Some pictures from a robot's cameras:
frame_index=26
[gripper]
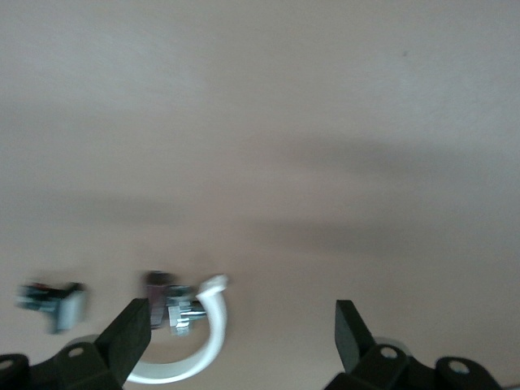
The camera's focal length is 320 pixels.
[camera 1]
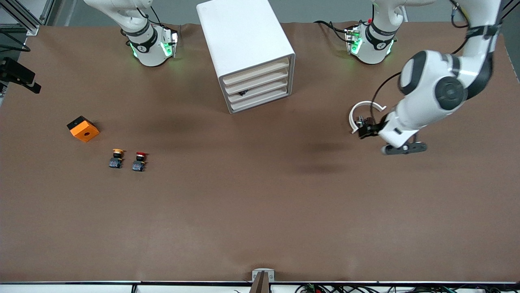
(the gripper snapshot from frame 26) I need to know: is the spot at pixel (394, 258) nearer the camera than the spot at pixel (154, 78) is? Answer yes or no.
No
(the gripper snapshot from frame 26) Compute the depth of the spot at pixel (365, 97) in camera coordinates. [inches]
The estimated depth of the spot at pixel (365, 97) from the camera is 12.6 inches.
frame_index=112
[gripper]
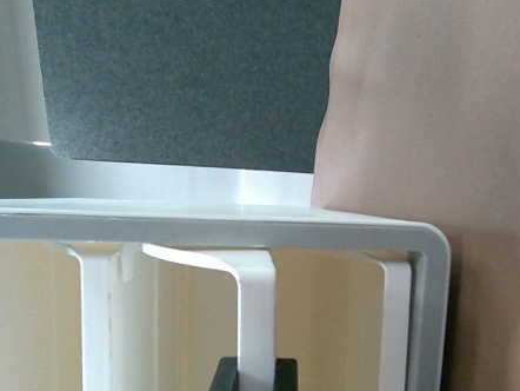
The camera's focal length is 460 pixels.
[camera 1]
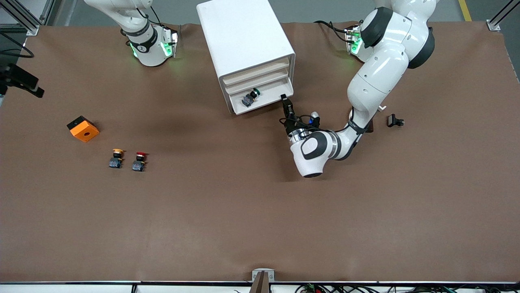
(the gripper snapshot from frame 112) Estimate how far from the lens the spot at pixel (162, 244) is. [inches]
The spot at pixel (162, 244) sits 7.5 inches from the camera.
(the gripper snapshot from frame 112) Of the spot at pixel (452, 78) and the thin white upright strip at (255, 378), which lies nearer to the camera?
Depth-wise, of the spot at pixel (452, 78) and the thin white upright strip at (255, 378), the nearer is the thin white upright strip at (255, 378).
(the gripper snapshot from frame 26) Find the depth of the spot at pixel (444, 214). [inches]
Measured from the camera, the spot at pixel (444, 214) is 14.2 inches away.
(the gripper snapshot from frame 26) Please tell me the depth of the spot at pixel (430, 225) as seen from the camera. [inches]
The distance between the lens and the spot at pixel (430, 225) is 14.3 inches.
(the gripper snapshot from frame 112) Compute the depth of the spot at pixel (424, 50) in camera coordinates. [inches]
In camera coordinates, the spot at pixel (424, 50) has a depth of 10.4 inches.
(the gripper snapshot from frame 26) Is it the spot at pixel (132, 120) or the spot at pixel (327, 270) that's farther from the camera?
Between the spot at pixel (327, 270) and the spot at pixel (132, 120), the one that lies farther from the camera is the spot at pixel (327, 270).
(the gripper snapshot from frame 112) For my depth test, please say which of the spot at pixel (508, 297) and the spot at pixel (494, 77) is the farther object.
Between the spot at pixel (508, 297) and the spot at pixel (494, 77), the object deeper in the scene is the spot at pixel (494, 77).
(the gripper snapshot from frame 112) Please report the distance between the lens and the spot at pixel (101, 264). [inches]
The depth of the spot at pixel (101, 264) is 7.7 inches.
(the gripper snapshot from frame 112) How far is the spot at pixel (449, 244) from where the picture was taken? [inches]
The camera is separated from the spot at pixel (449, 244) by 8.2 inches.
